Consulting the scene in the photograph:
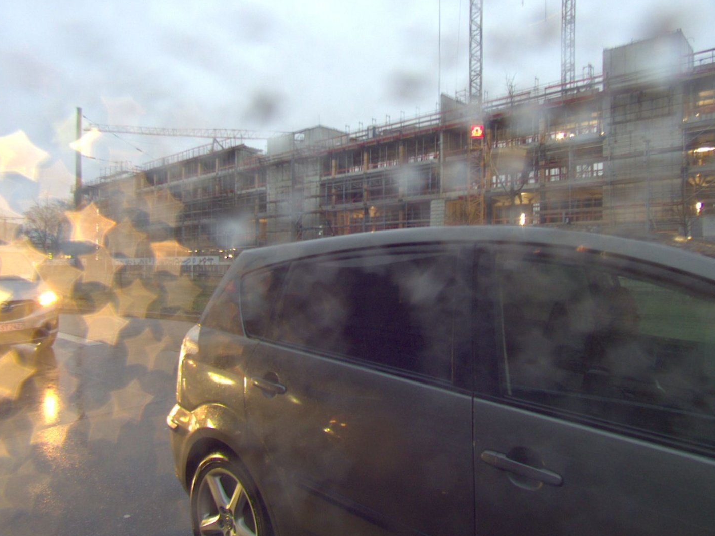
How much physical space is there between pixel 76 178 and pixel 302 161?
4147cm

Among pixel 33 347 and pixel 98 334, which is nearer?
pixel 33 347

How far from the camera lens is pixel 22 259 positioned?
7802 millimetres

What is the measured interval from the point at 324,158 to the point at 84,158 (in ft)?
132

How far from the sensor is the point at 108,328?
36.1 feet

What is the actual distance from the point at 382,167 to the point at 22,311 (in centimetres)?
5875

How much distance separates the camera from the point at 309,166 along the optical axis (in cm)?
6684

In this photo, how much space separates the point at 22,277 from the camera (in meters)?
7.88

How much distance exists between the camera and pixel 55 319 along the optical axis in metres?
8.06

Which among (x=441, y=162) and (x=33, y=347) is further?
(x=441, y=162)

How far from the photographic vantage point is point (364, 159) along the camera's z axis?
6031 centimetres

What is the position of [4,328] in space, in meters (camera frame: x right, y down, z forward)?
(-5.33, 0.89, 7.61)

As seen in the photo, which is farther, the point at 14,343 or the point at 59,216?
the point at 59,216

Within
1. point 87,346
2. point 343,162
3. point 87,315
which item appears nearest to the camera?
point 87,346

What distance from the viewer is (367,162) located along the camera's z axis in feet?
198

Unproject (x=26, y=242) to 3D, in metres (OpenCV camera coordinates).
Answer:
(-5.12, -0.39, 7.76)

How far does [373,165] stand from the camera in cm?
5942

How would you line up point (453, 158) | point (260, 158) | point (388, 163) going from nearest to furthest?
point (453, 158) → point (388, 163) → point (260, 158)

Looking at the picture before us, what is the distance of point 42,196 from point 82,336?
25.0 m

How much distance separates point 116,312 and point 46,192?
2147 cm

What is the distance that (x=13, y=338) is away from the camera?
769cm

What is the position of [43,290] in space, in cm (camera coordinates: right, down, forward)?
(-498, 34, 797)

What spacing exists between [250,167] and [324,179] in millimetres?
16382
